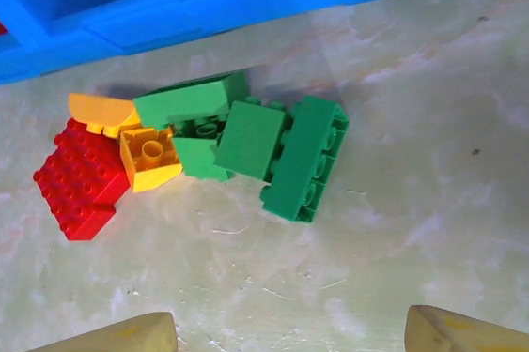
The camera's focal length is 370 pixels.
direction to move the blue tray at (169, 19) to reach the outermost green brick at (304, 159), left or right: right
camera-frame move from the outermost green brick at (304, 159) to the unsorted legos at (248, 137): 30mm to the left, 13mm up and 13mm forward
The outermost green brick at (304, 159) is the target; the vertical direction the blue tray at (169, 19) needs to travel in the image is down.
